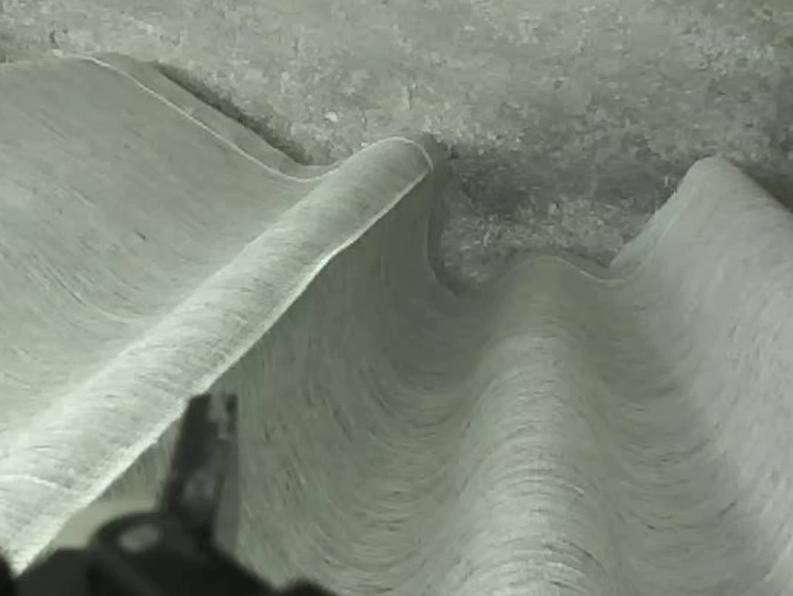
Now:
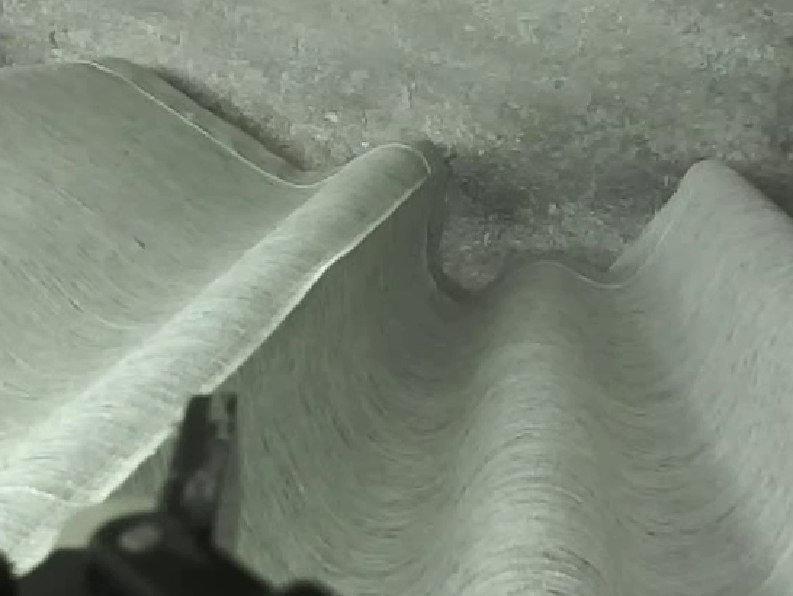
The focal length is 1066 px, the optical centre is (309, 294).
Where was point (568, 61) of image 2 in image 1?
[568, 61]
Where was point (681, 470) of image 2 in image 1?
[683, 465]
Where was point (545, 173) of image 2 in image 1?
[545, 173]
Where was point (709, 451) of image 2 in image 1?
[711, 446]
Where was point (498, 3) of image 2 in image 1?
[499, 3]
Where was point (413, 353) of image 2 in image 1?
[413, 351]
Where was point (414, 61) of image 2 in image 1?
[414, 61]
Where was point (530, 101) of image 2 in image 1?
[531, 100]
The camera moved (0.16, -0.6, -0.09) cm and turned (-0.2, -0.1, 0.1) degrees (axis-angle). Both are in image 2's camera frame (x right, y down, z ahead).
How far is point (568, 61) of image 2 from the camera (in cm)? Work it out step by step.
Match in image 1: (568, 61)
Lens distortion: small
With the camera's turn undone = (568, 61) rotated by (0.2, 0.1, -0.1) degrees = (570, 57)
Shift in y = 57 − 61 = -4 px, too small to triangulate
Estimated depth ≈ 140.7 cm
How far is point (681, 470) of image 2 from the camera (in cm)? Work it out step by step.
Match in image 1: (683, 465)
Lens distortion: small
With the camera's turn undone = (683, 465) rotated by (0.2, 0.1, -0.1) degrees = (685, 461)
Shift in y = 461 − 470 = -9 px, too small to triangulate
Estimated depth ≈ 68.6 cm
